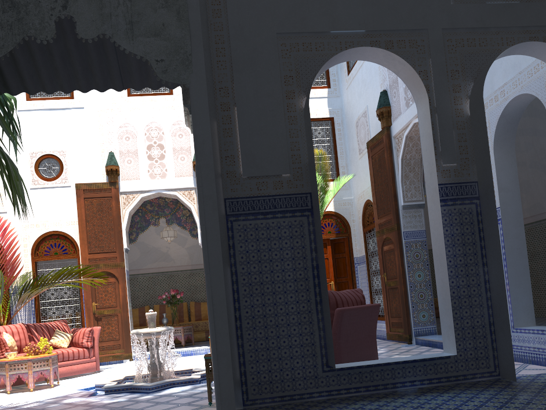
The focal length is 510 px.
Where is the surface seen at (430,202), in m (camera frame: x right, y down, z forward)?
(0.86, -0.01, 2.82)

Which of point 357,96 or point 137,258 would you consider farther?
point 137,258

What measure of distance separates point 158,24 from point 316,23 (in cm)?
90

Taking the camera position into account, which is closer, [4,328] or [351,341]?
[351,341]

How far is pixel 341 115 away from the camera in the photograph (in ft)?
26.0

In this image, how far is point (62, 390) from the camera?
178 inches

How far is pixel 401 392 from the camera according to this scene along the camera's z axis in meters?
2.55

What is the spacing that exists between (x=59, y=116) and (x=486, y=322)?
256 inches

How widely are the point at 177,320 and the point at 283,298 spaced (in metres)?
5.63

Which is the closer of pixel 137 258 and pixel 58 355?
pixel 58 355

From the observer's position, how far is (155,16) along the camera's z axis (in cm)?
257

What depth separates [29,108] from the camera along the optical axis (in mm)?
7345

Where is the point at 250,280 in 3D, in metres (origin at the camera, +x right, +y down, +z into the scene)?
(-0.12, 0.40, 2.65)

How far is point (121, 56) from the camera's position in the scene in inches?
133

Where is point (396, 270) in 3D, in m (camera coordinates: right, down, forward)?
(1.44, 0.76, 5.87)

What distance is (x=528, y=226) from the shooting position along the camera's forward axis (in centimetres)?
722

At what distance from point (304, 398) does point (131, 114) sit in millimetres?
5880

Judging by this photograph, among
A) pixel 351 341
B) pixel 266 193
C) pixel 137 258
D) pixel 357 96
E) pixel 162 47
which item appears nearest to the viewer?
pixel 162 47

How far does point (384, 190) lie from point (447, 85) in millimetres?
3173

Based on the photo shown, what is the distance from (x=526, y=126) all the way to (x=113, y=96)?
580 cm

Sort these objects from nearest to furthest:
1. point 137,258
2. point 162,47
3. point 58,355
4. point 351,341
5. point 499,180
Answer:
point 162,47 → point 351,341 → point 499,180 → point 58,355 → point 137,258

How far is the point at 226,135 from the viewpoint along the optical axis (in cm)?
279

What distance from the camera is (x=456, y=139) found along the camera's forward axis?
2.96m
